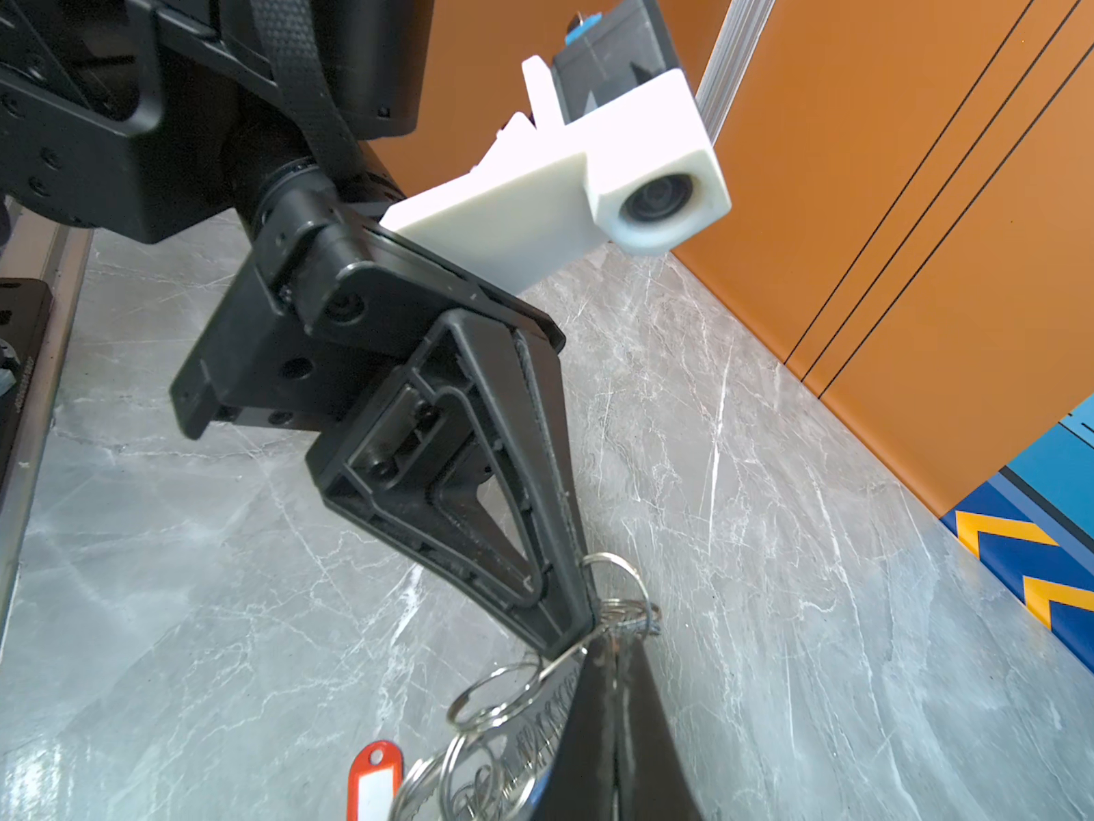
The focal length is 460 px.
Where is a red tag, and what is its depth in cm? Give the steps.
Location: (378, 765)
Opposite edges: (348, 779), (401, 781)
Span in the image = √((401 − 348)² + (781 − 779)²) = 53 px
Physical span ≈ 2.3 cm
Distance = focal length × physical span / span in the image = 460 × 2.3 / 53 = 20.0 cm
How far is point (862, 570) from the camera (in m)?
0.426
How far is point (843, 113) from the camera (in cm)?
60.8
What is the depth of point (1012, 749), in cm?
34.7
